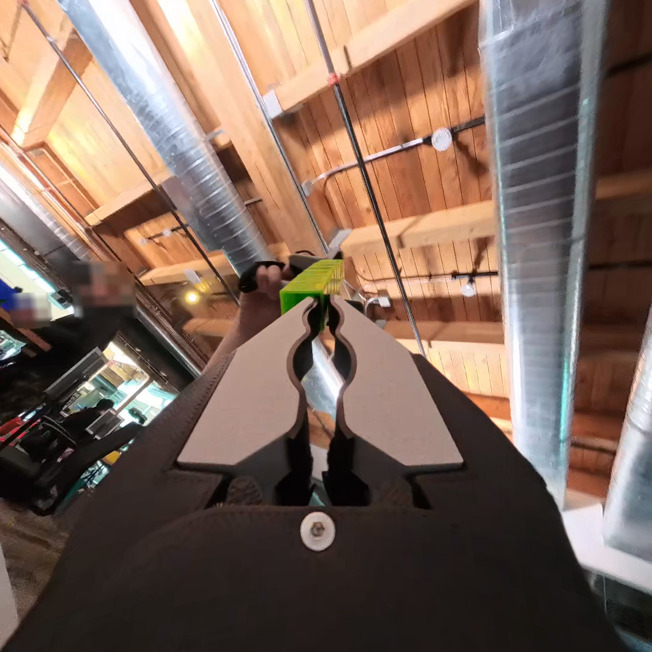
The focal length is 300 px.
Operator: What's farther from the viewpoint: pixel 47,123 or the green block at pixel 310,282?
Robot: Pixel 47,123
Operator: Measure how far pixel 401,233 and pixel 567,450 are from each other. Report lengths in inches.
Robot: 103.5 inches
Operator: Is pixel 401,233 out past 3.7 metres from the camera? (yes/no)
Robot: No
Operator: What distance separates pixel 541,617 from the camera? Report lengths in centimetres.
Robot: 4.1 centimetres
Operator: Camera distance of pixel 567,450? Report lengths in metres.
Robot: 2.868 metres
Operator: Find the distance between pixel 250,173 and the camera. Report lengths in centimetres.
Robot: 244.5 centimetres
